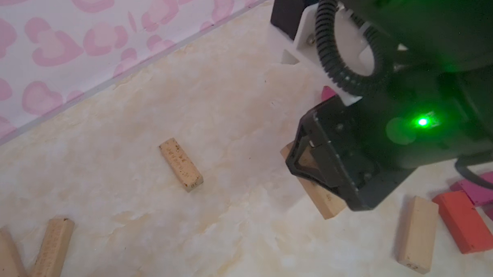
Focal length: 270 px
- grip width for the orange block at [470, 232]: 3.5 centimeters.
